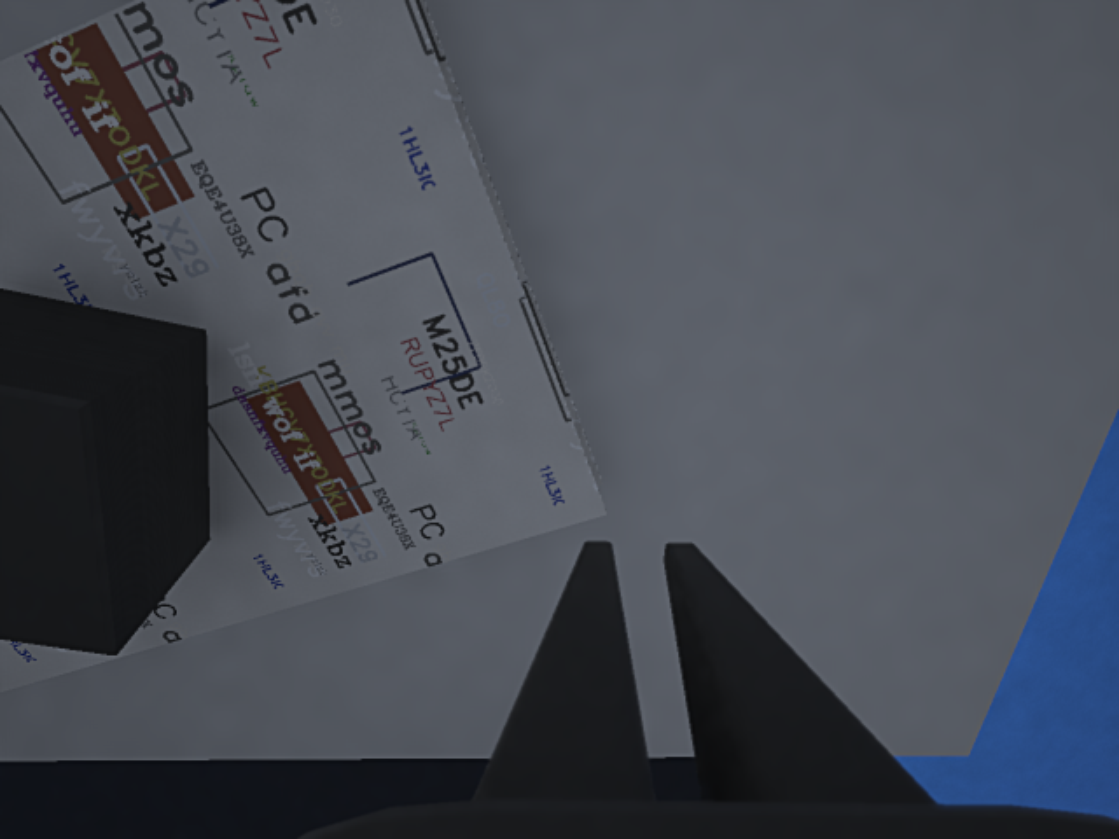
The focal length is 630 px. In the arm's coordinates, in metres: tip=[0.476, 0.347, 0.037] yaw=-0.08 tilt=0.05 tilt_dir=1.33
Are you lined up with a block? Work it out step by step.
Block: pixel (97, 469)
Spot straight below the gripper: (605, 391)
Error right in the image: about -0.100 m
Error up in the image: about 0.009 m, ignoring height (the point only appears below the landing spot because of the viewpoint)
Image right, in the arm's axes = (cos(yaw), sin(yaw)) = (cos(-0.08), sin(-0.08)) = (0.997, -0.080)
Image up, in the arm's axes = (-sin(yaw), cos(yaw)) = (0.080, 0.997)
Move = error right * image right + error up * image up = -0.100 * (0.997, -0.080) + 0.009 * (0.080, 0.997) = (-0.099, 0.017) m
Target = tip + move = (0.476, 0.347) + (-0.099, 0.017) = (0.377, 0.364) m
Distance to move = sqrt((-0.099)^2 + 0.017^2) = 0.100 m
Lined up (within 0.02 m)? 0.100 >= 0.02, so no
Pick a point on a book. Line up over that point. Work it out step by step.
Book: pixel (298, 287)
Spot straight below the gripper: (605, 391)
Error right in the image: about -0.075 m
Error up in the image: about 0.033 m
Image right, in the arm's axes = (cos(yaw), sin(yaw)) = (cos(-0.08), sin(-0.08)) = (0.997, -0.080)
Image up, in the arm's axes = (-sin(yaw), cos(yaw)) = (0.080, 0.997)
Move = error right * image right + error up * image up = -0.075 * (0.997, -0.080) + 0.033 * (0.080, 0.997) = (-0.072, 0.039) m
Target = tip + move = (0.476, 0.347) + (-0.072, 0.039) = (0.404, 0.386) m
Distance to move = sqrt((-0.072)^2 + 0.039^2) = 0.082 m
Lined up to begin with (within 0.02 m)? 0.082 >= 0.02, so no
